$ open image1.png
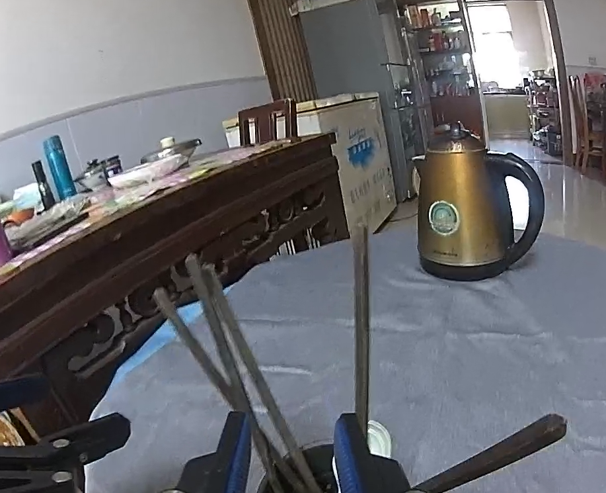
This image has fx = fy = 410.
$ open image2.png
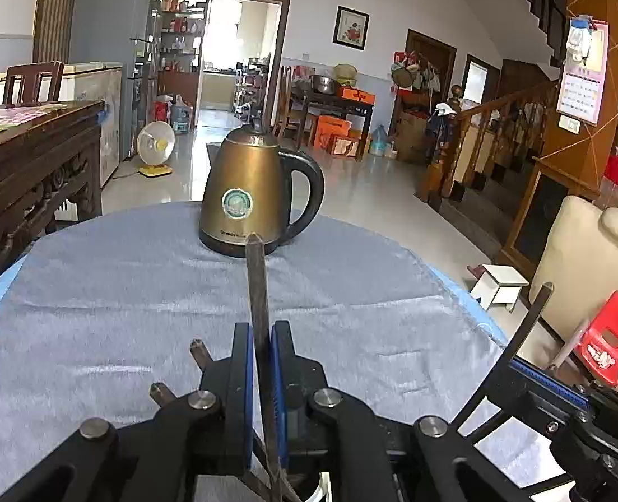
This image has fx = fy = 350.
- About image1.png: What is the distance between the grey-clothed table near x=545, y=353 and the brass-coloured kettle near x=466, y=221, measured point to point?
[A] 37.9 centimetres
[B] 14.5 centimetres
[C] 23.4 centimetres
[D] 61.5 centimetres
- [C]
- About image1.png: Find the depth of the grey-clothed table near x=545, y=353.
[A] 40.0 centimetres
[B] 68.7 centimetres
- [A]
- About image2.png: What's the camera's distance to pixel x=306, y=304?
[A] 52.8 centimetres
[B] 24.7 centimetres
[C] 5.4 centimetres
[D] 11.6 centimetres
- [A]
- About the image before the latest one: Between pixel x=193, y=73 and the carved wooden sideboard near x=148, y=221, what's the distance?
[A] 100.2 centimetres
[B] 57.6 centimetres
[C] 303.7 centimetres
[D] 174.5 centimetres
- [D]
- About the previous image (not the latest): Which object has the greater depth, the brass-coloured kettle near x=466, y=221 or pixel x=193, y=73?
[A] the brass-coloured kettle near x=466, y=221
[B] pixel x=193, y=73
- [B]
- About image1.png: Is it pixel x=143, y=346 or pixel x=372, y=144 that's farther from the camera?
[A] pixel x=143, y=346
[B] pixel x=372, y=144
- [B]
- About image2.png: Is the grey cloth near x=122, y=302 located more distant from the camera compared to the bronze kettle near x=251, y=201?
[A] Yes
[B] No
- [B]
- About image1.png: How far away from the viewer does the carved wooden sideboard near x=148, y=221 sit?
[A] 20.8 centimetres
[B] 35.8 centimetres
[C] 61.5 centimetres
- [C]
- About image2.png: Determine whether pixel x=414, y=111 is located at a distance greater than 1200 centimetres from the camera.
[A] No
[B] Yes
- [A]
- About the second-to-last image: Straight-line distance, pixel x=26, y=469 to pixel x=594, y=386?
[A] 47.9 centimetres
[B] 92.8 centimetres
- [A]
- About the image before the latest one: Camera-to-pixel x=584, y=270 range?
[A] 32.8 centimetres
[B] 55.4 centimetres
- [B]
